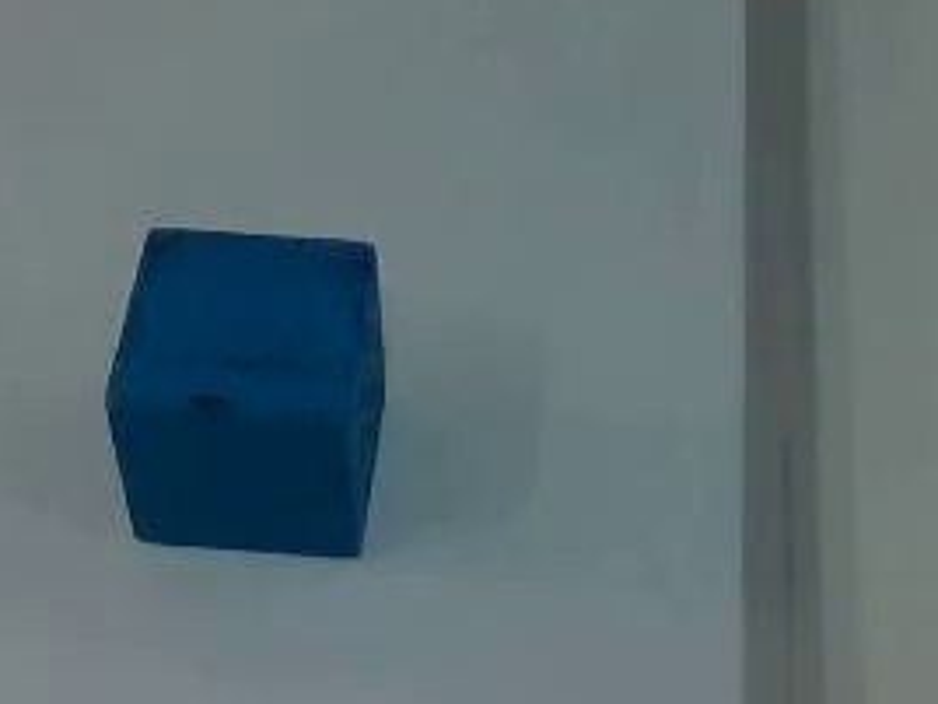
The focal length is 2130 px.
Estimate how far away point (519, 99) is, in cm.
55.6
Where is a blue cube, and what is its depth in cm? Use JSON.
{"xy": [253, 394], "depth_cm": 42.4}
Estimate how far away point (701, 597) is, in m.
0.45
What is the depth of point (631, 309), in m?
0.51
